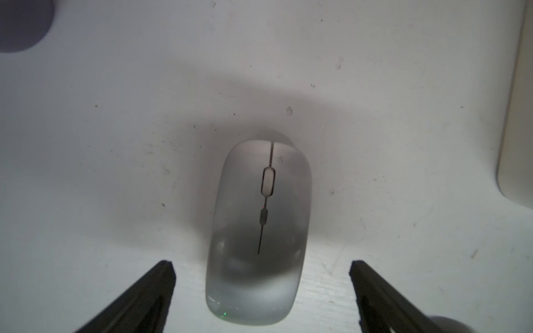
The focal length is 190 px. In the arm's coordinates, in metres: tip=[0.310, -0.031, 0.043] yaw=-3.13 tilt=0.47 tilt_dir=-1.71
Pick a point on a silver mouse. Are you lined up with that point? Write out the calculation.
Silver mouse: pixel (260, 225)
Spot straight below the gripper: (262, 261)
Offset right in the picture ≈ -0.001 m
Offset up in the picture ≈ 0.019 m
Picture right, in the arm's axes = (cos(yaw), sin(yaw)) = (cos(-3.13), sin(-3.13)) = (-1.000, -0.012)
Picture up, in the arm's axes = (-sin(yaw), cos(yaw)) = (0.012, -1.000)
Move = offset right · picture right + offset up · picture up = -0.001 · (-1.000, -0.012) + 0.019 · (0.012, -1.000) = (0.001, -0.019) m
Target = tip + move = (0.310, -0.031) + (0.001, -0.019) = (0.311, -0.050) m
Distance to move = √(0.001² + (-0.019)²) = 0.019 m
Lined up (within 0.02 m)? 0.019 < 0.02, so yes
